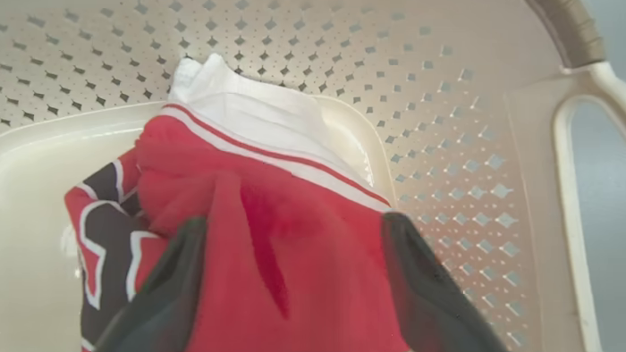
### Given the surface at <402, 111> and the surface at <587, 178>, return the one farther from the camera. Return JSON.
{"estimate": "surface at <587, 178>"}

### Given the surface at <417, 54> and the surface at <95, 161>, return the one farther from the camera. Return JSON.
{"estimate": "surface at <95, 161>"}

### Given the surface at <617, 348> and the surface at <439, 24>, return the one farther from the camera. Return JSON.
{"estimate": "surface at <617, 348>"}

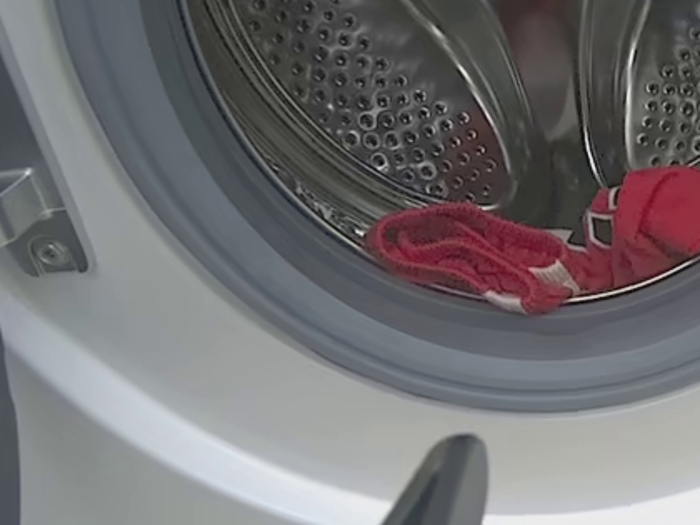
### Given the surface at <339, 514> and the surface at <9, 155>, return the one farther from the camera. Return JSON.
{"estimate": "surface at <339, 514>"}

